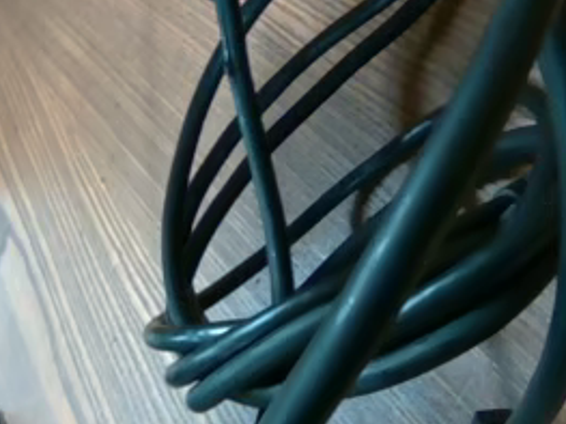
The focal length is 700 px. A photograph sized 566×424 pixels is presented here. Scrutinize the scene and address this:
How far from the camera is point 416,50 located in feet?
0.66

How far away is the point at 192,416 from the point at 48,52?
0.869 ft

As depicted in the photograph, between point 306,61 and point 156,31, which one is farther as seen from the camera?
point 156,31

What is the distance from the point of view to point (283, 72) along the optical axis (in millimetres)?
227

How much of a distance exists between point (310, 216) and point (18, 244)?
0.32 meters

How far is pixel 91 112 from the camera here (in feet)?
1.25

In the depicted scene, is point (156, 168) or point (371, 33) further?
point (156, 168)

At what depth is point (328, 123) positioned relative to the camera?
230 mm

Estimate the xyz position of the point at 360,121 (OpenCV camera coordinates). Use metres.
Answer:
(0.024, -0.028, 0.218)

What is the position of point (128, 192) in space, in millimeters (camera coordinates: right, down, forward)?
(-77, -9, 341)

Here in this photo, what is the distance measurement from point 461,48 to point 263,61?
0.289ft

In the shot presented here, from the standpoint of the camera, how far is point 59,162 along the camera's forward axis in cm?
41.7

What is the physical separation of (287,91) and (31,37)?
289mm

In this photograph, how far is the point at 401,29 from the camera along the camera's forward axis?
20.4 centimetres

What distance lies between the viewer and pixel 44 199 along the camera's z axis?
435 millimetres

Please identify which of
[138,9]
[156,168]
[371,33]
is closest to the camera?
[371,33]

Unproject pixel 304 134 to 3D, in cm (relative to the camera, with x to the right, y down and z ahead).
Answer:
(0.7, -2.6, 23.9)

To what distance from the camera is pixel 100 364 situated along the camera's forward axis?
358 mm

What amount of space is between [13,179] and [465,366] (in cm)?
38.8

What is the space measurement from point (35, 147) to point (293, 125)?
0.903ft

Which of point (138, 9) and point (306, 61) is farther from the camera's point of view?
point (138, 9)

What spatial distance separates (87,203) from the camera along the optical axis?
382 mm

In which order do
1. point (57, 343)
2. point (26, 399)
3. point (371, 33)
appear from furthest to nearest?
point (26, 399) > point (57, 343) > point (371, 33)
